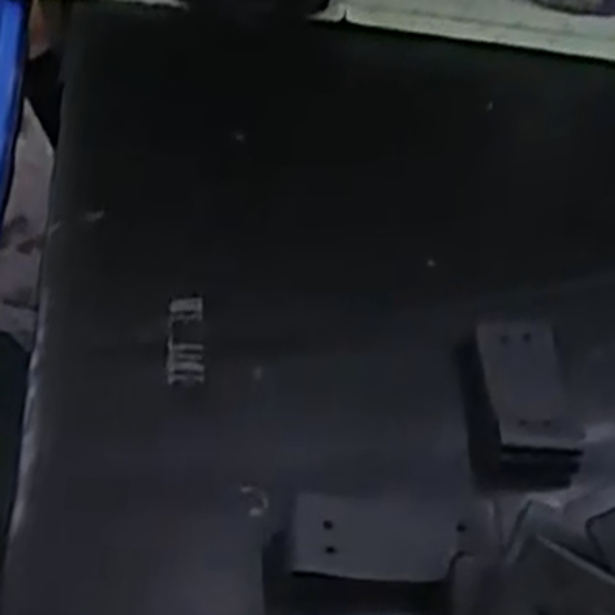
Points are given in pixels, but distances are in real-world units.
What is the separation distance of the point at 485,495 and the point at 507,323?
81 millimetres

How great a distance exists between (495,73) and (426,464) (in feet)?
0.964

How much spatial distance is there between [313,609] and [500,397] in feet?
0.330

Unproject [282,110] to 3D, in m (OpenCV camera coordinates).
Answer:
(-0.015, -0.112, 0.665)

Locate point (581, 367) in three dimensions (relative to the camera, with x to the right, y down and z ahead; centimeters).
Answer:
(9.4, 2.1, 40.6)

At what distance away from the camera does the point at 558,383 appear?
39.6cm

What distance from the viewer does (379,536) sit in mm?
344

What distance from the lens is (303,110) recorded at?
2.174ft

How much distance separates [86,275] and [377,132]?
255 millimetres

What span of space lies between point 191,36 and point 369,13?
10.4 cm

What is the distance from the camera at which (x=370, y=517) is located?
1.147 feet

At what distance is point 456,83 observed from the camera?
617 millimetres

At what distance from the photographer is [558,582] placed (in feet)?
0.975

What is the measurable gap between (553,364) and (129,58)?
365 millimetres

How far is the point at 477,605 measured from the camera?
0.309 m

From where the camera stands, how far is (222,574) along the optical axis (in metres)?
0.336

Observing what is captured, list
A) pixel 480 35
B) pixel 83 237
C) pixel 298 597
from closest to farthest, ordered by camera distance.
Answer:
pixel 298 597 → pixel 83 237 → pixel 480 35

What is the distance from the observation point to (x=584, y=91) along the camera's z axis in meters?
0.605

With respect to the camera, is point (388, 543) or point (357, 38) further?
point (357, 38)

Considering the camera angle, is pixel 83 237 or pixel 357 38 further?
pixel 357 38

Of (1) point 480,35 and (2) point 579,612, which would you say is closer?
(2) point 579,612

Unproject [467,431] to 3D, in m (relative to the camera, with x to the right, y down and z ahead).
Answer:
(0.052, 0.040, 0.381)

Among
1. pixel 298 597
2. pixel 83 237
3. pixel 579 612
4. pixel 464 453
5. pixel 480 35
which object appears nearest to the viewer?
pixel 579 612
